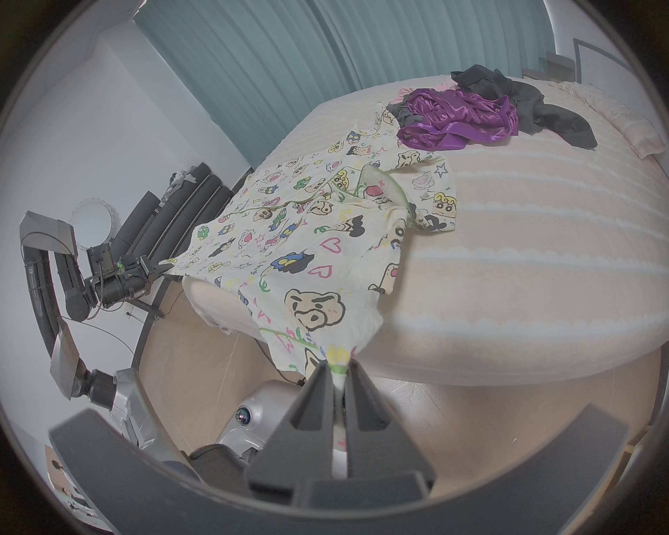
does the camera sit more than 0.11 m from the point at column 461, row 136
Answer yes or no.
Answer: yes
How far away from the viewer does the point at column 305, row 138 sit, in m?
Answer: It's about 0.617 m away.
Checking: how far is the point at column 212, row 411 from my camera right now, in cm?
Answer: The camera is 62.5 cm from the point at column 212, row 411.
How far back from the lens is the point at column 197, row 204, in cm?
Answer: Somewhere near 153.2 cm.
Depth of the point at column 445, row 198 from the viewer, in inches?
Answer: Roughly 8.1 in.
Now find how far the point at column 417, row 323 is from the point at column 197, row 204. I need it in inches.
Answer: Looks like 84.7 in.
